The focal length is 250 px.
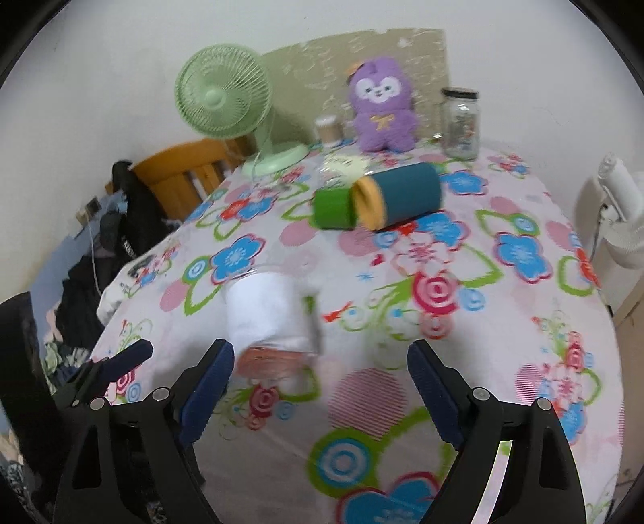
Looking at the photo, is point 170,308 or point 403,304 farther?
point 170,308

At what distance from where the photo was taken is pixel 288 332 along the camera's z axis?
16.7cm

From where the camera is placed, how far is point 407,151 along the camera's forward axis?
1.466 feet

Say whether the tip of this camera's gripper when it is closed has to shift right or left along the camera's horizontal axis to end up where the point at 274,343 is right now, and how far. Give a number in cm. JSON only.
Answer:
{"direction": "left", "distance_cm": 3.2}

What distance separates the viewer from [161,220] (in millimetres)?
909

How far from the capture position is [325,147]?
551 millimetres

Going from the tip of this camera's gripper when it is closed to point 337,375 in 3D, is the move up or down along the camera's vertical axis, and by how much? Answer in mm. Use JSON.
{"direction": "down", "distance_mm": 44}

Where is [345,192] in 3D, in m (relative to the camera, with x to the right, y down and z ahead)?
(0.030, -0.099, 0.281)

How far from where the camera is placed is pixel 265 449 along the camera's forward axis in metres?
0.157

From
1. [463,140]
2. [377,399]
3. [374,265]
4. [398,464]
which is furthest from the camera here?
[463,140]

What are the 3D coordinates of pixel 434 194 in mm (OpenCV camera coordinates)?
(140, -100, 269)

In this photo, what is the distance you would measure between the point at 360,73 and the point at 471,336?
1.716ft

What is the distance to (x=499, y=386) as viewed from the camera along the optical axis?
0.467 ft

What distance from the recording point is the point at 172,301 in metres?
0.302

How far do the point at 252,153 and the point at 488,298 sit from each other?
70.0 cm

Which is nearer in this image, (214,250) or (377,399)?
(377,399)

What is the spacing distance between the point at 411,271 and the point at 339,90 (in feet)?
1.619

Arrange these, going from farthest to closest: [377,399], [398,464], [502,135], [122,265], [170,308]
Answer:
1. [122,265]
2. [502,135]
3. [170,308]
4. [377,399]
5. [398,464]

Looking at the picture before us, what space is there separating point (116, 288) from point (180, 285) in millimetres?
352

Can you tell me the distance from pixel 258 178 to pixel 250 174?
0.111ft

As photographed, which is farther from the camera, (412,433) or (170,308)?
(170,308)

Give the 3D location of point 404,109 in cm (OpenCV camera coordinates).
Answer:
(16.9, -33.5, 39.6)

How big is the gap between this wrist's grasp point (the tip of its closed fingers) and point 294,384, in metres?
0.086

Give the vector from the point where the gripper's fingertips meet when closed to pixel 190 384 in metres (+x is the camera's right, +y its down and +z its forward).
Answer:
(-0.049, 0.003, -0.053)

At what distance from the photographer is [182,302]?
11.66 inches

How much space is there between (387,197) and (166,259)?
14.83 inches

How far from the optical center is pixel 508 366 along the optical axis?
5.88 inches
